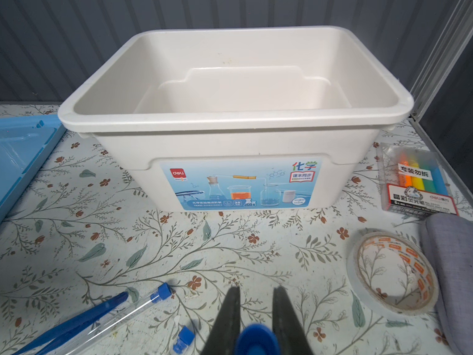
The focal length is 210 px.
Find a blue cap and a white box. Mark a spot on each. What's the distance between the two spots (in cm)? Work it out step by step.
Blue cap: at (257, 353), depth ≈ 6.8 cm
White box: at (191, 135), depth ≈ 19.5 cm
Offset across the image ≈ 11.1 cm
Depth offset = 19.5 − 6.8 = 12.7 cm
Total distance = √(offset across the image² + depth offset²) = √(11.1² + 12.7²) = 16.9 cm
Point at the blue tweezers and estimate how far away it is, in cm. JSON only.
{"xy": [69, 328], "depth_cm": 21.7}
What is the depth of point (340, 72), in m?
0.314
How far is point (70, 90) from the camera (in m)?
0.546
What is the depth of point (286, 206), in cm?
30.2
